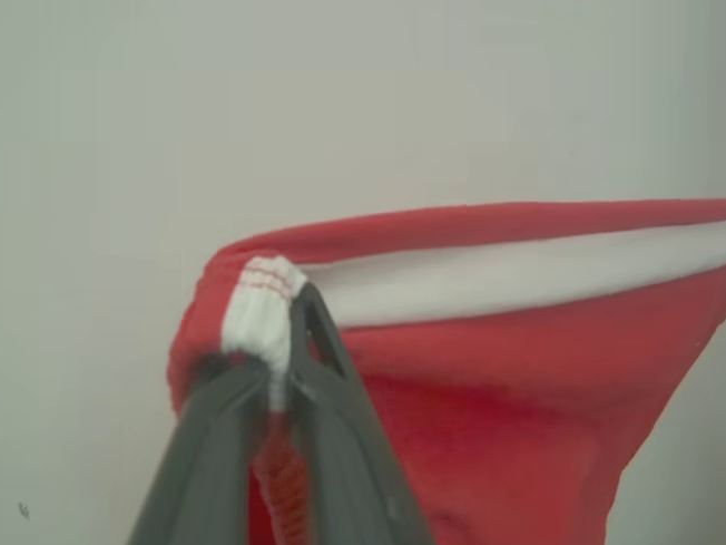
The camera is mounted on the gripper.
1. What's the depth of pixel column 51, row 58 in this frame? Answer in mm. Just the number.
265
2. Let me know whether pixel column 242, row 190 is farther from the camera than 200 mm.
Yes.
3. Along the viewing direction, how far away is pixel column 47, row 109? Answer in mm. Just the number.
266
